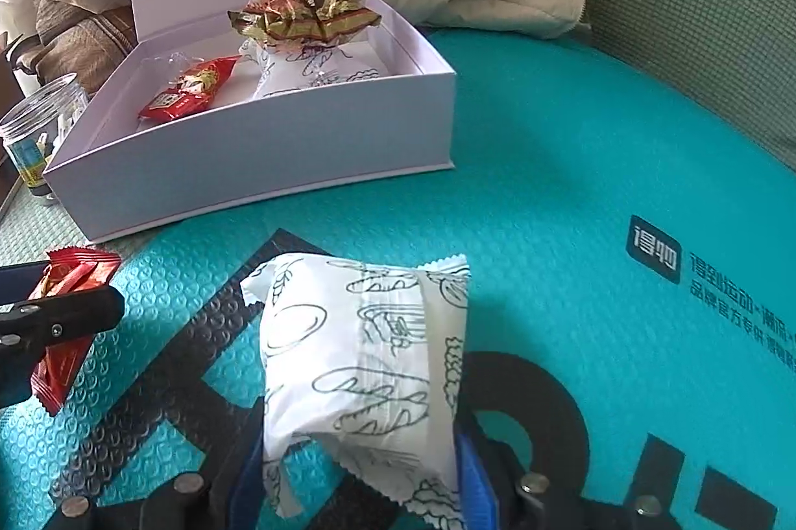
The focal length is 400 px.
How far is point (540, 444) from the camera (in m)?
0.135
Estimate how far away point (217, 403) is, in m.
0.151
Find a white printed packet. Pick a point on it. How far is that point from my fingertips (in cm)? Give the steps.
Where the fingertips would meet: at (362, 412), depth ≈ 12.9 cm
White printed packet: at (361, 346), depth ≈ 10.7 cm
Ahead = object depth − fingertip depth = 10.7 − 12.9 = -2.2 cm
Right of the fingertips ≈ 0.0 cm
Down from the fingertips ≈ -2.5 cm
Distance = √(ahead² + right² + down²) = √((-2.2)² + 0.0² + (-2.5)²) = 3.3 cm
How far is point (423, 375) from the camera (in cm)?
10.6
